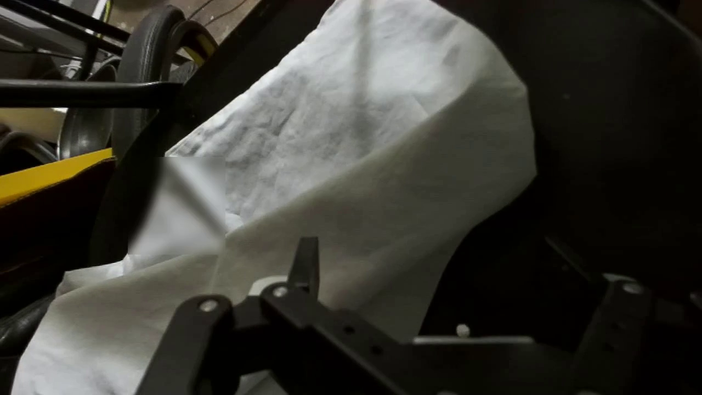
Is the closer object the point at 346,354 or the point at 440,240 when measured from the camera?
the point at 346,354

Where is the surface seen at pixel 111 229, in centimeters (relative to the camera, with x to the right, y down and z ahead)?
(-20.6, 2.5, 34.1)

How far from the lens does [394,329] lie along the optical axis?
0.196 meters

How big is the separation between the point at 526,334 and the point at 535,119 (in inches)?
3.76

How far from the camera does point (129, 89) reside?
31.7 cm

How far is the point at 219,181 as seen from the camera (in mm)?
253

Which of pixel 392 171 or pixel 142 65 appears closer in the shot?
pixel 392 171

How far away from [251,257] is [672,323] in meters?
0.177

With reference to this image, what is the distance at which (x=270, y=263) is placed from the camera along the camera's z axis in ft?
0.685

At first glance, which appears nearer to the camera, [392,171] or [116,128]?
[392,171]

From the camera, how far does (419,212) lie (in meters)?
0.158

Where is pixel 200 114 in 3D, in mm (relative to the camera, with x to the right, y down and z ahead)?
(-122, -67, 319)

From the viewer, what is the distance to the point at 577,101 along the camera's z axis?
17.6 centimetres

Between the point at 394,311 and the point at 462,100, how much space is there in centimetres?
10.4

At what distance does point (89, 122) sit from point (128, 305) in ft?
3.145

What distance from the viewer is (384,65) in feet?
0.658

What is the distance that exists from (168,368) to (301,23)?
0.249m

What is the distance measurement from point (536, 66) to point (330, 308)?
0.479 ft

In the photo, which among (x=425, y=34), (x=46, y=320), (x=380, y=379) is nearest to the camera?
(x=380, y=379)

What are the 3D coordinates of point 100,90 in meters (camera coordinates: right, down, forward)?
(-0.193, -0.084, 0.307)

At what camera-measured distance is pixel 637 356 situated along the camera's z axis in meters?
0.082

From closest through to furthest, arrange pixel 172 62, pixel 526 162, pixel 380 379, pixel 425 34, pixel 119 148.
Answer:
pixel 380 379, pixel 526 162, pixel 425 34, pixel 119 148, pixel 172 62

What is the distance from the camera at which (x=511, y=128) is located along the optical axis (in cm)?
14.9
